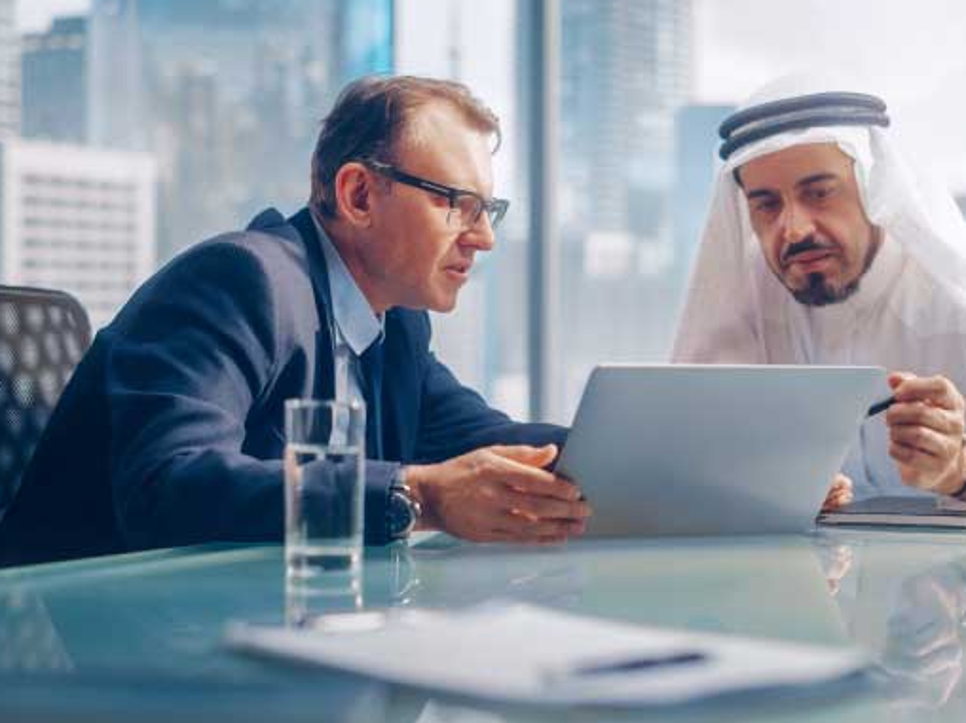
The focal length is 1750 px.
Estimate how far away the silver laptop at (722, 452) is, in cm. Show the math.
Edges: (559, 450), (854, 448)
Physical size ≈ 28.8 cm
Size in pixels = √((854 - 559)² + (450 - 448)²) = 295 px
Depth = focal length · physical size / size in pixels = 1750 · 28.8 / 295 = 170.8 cm
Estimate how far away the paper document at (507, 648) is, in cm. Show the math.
Edges: (237, 652), (858, 652)
Physical size ≈ 36.0 cm
Size in pixels = 858 - 237 = 621 px
Depth = focal length · physical size / size in pixels = 1750 · 36.0 / 621 = 101.4 cm
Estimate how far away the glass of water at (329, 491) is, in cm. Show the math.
Edges: (319, 400), (319, 579)
Physical size ≈ 14.2 cm
Size in pixels = 579 - 400 = 179 px
Depth = focal length · physical size / size in pixels = 1750 · 14.2 / 179 = 138.8 cm
